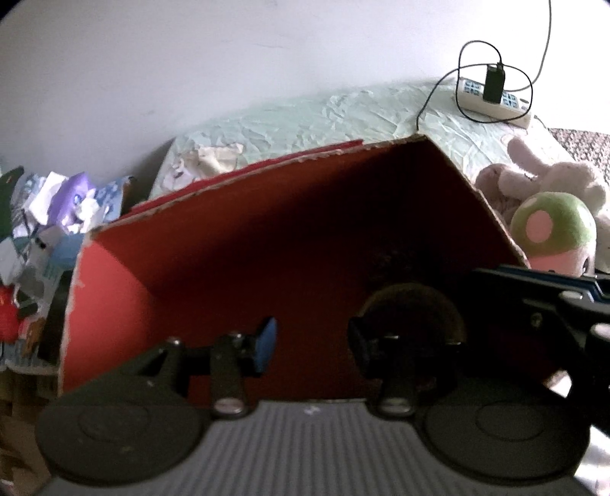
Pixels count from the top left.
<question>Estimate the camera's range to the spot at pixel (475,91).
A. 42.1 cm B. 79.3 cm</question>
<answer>A</answer>
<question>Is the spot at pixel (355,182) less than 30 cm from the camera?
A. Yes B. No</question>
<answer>A</answer>
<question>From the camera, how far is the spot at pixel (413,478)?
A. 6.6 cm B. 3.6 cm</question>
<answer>B</answer>
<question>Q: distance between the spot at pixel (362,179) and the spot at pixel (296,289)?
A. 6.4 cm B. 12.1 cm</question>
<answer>B</answer>
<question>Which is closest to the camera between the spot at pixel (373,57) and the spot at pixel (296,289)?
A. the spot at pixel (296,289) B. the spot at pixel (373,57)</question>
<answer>A</answer>
